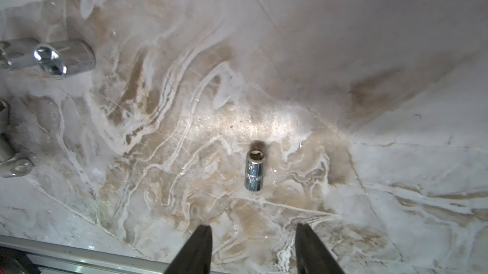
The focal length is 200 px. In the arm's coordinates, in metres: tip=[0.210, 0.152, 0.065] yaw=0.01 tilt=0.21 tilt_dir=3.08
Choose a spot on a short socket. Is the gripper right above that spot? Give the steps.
Short socket: at (255, 156)
Going straight down, the gripper lands at: (271, 162)
Offset right in the picture ~ -0.010 m
Offset up in the picture ~ 0.009 m
Picture right, in the arm's axes = (cos(yaw), sin(yaw)) = (cos(0.01), sin(0.01)) = (1.000, 0.010)
Picture up, in the arm's axes = (-sin(yaw), cos(yaw)) = (-0.010, 1.000)
Move = offset right * picture right + offset up * picture up = -0.010 * (1.000, 0.010) + 0.009 * (-0.010, 1.000) = (-0.010, 0.009) m
New position = tip + move = (0.210, 0.152) + (-0.010, 0.009) = (0.200, 0.161) m
Length of the move = sqrt((-0.010)**2 + 0.009**2) = 0.013 m
Lined up (within 0.02 m)? 0.013 < 0.02, so yes
